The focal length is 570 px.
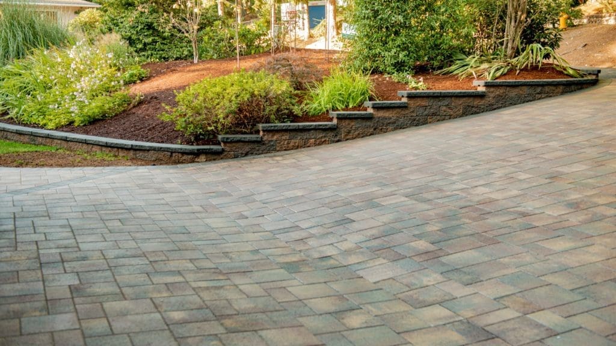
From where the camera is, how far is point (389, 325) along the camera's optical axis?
3.12 m

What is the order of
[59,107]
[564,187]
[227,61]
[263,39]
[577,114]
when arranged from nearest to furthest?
[564,187], [577,114], [59,107], [227,61], [263,39]

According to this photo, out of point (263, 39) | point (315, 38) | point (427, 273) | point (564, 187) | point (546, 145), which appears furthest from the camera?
point (315, 38)

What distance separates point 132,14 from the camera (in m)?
14.7

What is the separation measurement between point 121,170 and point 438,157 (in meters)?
3.80

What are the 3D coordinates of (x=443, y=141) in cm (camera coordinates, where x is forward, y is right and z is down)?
(720, 169, -40)

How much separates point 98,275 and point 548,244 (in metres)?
3.02

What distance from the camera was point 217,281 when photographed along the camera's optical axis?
12.2 feet

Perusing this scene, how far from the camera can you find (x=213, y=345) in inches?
113

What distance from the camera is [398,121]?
8.41 m

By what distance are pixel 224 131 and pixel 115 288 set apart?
15.1 feet

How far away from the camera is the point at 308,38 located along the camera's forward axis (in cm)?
2823

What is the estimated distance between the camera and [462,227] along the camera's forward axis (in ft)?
14.5

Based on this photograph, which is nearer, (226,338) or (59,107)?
(226,338)

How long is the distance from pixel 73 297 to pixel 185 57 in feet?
38.9

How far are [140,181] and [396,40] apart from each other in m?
4.94

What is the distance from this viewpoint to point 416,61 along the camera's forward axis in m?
10.1

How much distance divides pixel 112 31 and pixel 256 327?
13411mm

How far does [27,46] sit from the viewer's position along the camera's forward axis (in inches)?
497

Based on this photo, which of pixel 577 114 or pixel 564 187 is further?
pixel 577 114

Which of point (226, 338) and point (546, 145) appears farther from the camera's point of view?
point (546, 145)

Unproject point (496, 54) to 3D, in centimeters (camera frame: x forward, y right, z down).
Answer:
(984, 323, -203)

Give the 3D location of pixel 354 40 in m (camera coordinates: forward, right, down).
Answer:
(9.81, 0.79, -2.27)
